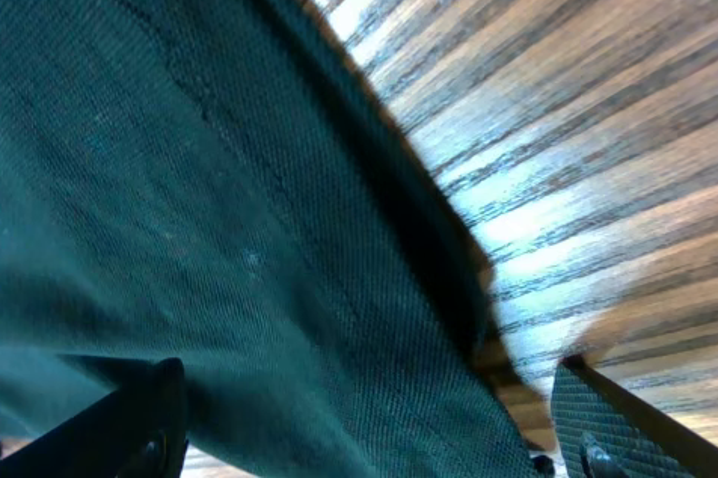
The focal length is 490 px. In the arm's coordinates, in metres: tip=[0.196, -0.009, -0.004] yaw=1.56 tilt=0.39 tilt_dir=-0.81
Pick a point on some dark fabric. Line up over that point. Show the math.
Dark fabric: at (171, 207)
Going straight down, the gripper lands at: (389, 362)
Offset right in the picture ≈ -0.047 m
Offset up in the picture ≈ 0.024 m
Picture right, in the arm's axes = (cos(yaw), sin(yaw)) = (cos(1.56), sin(1.56)) = (0.011, 1.000)
Picture up, in the arm's axes = (-sin(yaw), cos(yaw)) = (-1.000, 0.011)
Move = offset right * picture right + offset up * picture up = -0.047 * (0.011, 1.000) + 0.024 * (-1.000, 0.011) = (-0.025, -0.047) m
New position = tip + move = (0.196, -0.009) + (-0.025, -0.047) = (0.171, -0.056) m
Length of the move = sqrt((-0.025)^2 + (-0.047)^2) = 0.053 m
Lined up already (within 0.02 m)? 0.053 >= 0.02, so no
